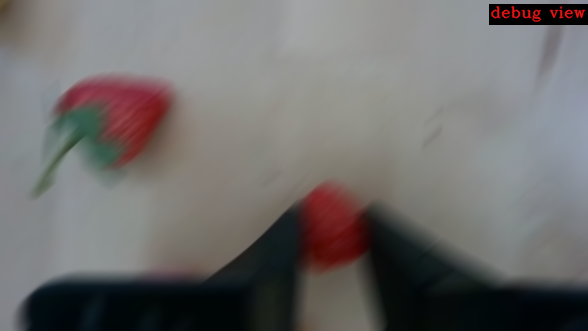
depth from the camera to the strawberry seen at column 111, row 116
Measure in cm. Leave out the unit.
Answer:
10.1
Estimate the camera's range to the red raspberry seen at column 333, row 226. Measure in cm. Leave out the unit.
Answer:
9.8
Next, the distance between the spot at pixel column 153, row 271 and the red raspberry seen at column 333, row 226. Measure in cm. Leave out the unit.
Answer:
8.2
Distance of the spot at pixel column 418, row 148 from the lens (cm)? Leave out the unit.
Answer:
11.8
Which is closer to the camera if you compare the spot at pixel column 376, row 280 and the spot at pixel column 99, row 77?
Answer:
spot at pixel column 376, row 280
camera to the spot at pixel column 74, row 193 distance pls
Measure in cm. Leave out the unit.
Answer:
13.1
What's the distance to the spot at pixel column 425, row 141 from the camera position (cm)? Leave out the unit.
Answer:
11.8
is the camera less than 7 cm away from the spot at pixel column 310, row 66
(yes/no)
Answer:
No.
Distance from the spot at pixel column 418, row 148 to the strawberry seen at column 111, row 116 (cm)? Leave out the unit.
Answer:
11.4
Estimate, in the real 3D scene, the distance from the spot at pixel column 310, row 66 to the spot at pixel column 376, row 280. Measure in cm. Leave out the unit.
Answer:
8.7
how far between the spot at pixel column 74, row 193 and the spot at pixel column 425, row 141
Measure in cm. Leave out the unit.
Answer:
15.2
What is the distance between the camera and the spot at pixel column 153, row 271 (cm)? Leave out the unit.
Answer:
12.6
